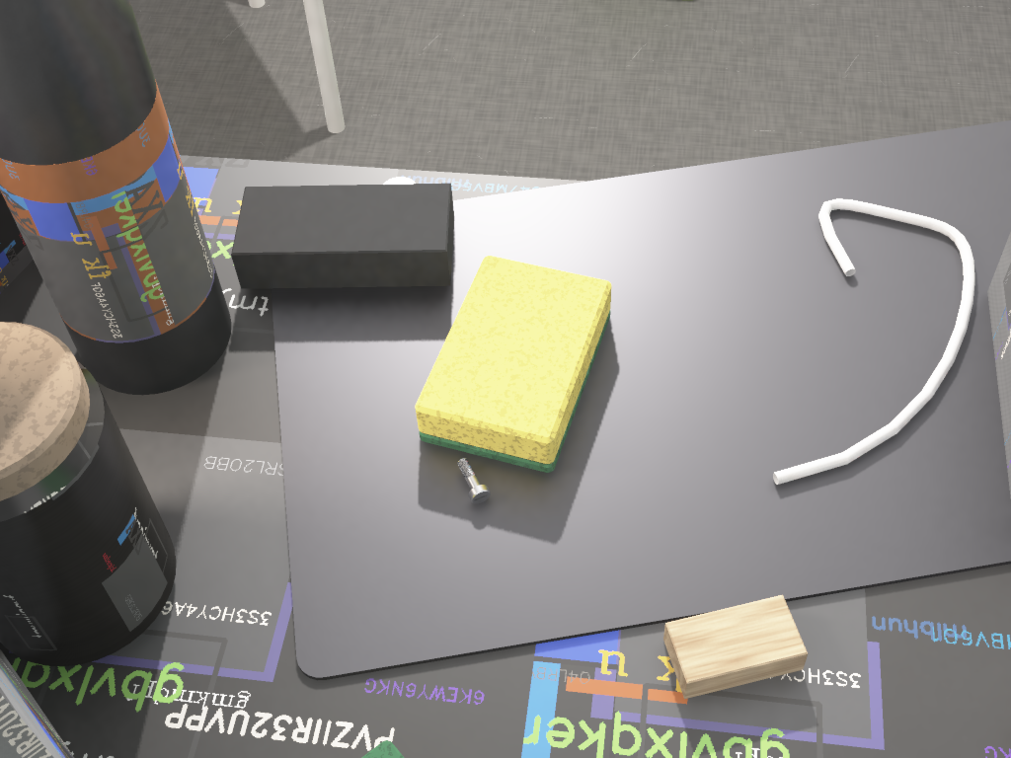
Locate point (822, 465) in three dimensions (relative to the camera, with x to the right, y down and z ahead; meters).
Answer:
(0.143, 0.039, 0.573)

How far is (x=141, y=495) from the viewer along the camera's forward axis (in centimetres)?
51.1

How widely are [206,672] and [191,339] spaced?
0.163 meters

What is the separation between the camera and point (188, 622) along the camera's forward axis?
546 millimetres

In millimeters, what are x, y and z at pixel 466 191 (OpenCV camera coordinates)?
(-21, -103, 702)

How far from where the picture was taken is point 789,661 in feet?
1.677

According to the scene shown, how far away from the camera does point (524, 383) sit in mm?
582

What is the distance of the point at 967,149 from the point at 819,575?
29.0 cm

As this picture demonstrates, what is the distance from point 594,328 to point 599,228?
93 millimetres

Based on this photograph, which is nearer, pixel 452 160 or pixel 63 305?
pixel 63 305

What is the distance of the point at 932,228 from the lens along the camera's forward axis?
26.16 inches

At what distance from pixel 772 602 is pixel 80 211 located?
0.327 metres

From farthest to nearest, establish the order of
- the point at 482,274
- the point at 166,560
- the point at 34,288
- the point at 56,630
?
the point at 34,288 → the point at 482,274 → the point at 166,560 → the point at 56,630

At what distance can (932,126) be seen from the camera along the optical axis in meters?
2.004

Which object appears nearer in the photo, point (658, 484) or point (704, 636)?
point (704, 636)

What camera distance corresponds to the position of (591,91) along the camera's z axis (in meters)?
2.089

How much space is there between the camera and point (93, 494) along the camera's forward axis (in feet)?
1.535
